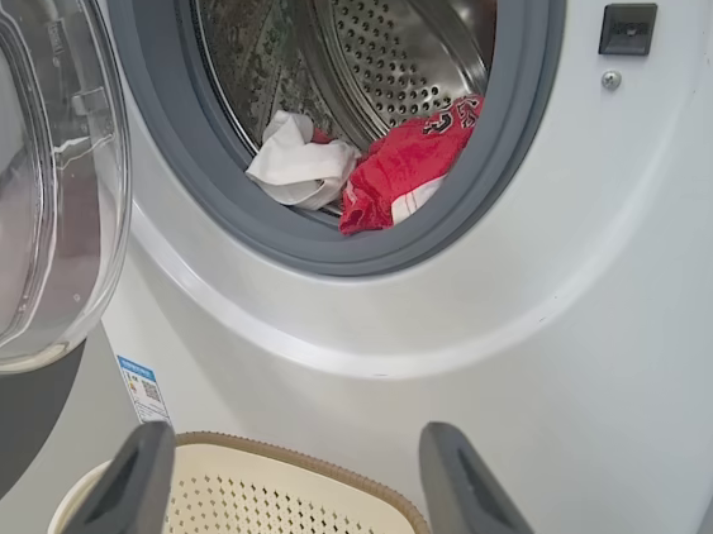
What's the depth to the spot at x=269, y=111?
About 0.554 meters

How far off is the spot at x=293, y=68 from whoever took this picture?
About 0.599 meters

how far away is the spot at x=372, y=400 from the camera in this shot
About 0.460 meters

